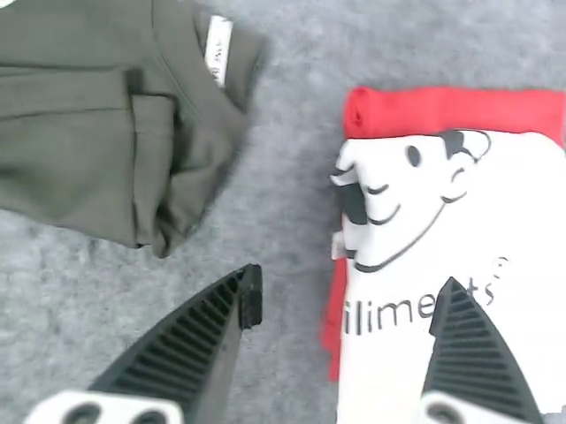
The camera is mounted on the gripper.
Distance of the red shirt @ 443,111 from the lens, in metres? A rough figure will do.
=> Approx. 0.23 metres
The spot at pixel 385,356 and the spot at pixel 378,13: which of them is farther from the lens?
=> The spot at pixel 378,13
quick q: the white shirt @ 443,257 under 0.1 metres from the cam?
=> No
Can you tell how far the spot at pixel 535,112 is from the camera, in metres? A rough figure will do.
=> Approx. 0.24 metres
What distance separates the spot at pixel 394,181 from the camera, in metres? A rough figure will do.
=> Approx. 0.18 metres
Find the depth of the spot at pixel 544,199. Answer in metres. A rough figure will do.
=> Approx. 0.21 metres
Guess how far the spot at pixel 471,169 is from the lens. Answer in metres. A rough figure will do.
=> Approx. 0.20 metres
